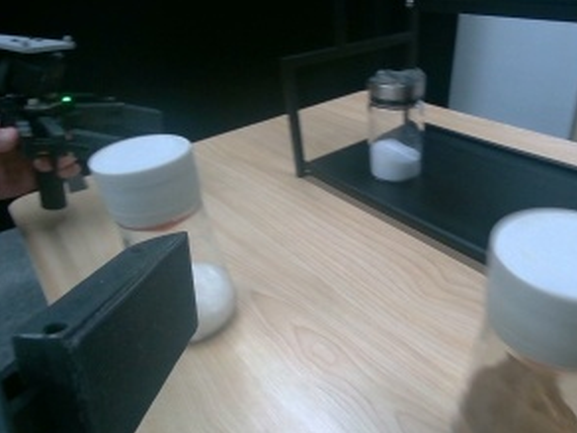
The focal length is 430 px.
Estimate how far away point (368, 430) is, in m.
0.262
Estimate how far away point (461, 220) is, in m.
0.428
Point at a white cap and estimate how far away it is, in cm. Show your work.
Pixel: (546, 240)
Edges: (536, 360), (567, 209)
Size in the image = sqrt((567 - 536)**2 + (360 - 209)**2) = 154 px
True size ~ 6.5 cm
Distance = focal length * true size / size in the image = 430 * 6.5 / 154 = 18.1 cm
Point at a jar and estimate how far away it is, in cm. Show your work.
Pixel: (396, 86)
Edges: (396, 72), (396, 180)
Size in the image = 180 - 72 = 108 px
True size ~ 12.0 cm
Distance = focal length * true size / size in the image = 430 * 12.0 / 108 = 47.8 cm
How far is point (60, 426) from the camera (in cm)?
5.9
